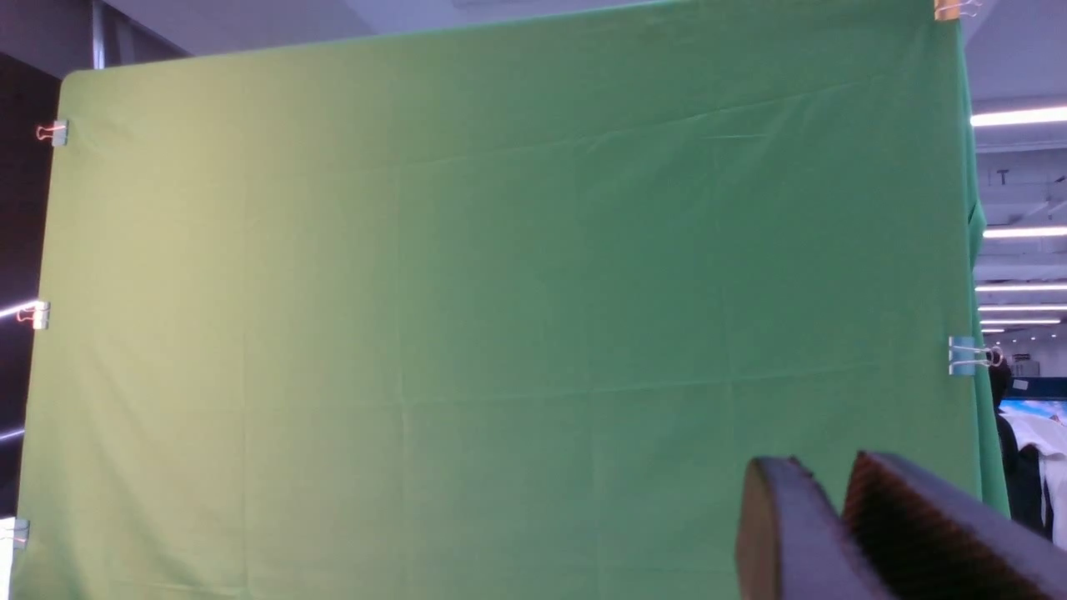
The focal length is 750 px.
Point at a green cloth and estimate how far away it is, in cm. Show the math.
Pixel: (483, 273)
Endpoints: (47, 300), (972, 300)
Size in pixels = 972 - 47 = 925 px
True size ≈ 87.6 cm
Depth = focal length · true size / size in pixels = 750 · 87.6 / 925 = 71.0 cm
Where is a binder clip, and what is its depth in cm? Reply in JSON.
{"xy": [961, 344], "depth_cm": 57.6}
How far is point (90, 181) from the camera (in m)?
0.797
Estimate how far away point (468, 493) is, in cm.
66.8
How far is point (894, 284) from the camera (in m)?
0.590
